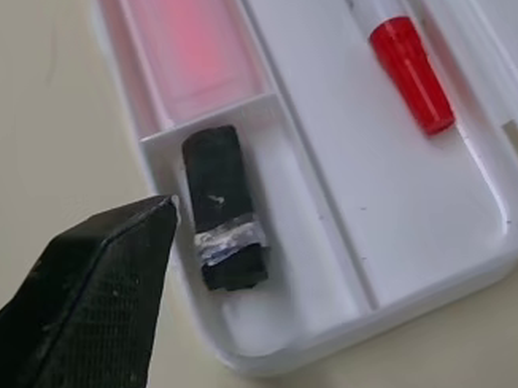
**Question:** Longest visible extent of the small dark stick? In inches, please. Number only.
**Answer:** 1.6

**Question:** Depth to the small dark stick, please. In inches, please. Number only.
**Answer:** 5.7

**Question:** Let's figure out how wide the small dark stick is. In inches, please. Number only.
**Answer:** 0.6

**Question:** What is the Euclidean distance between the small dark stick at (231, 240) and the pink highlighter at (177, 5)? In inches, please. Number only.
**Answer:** 2.8

